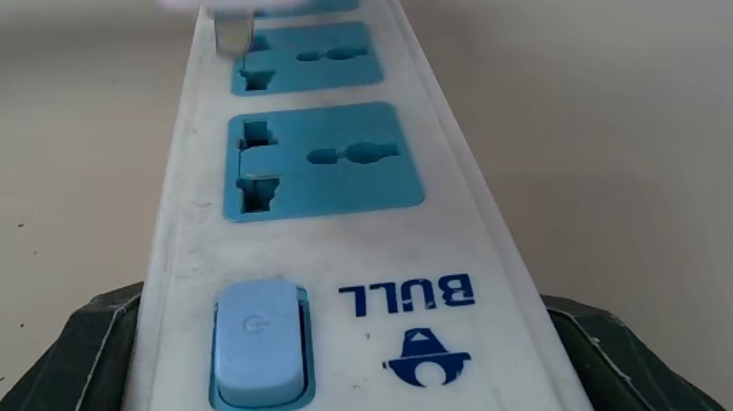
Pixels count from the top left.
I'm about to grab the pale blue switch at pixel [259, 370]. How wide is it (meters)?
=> Close to 0.010 meters.
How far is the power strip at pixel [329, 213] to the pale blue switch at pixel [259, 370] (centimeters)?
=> Approximately 3.0 centimeters.
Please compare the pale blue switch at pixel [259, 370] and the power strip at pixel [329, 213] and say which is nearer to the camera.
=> Should be the pale blue switch.
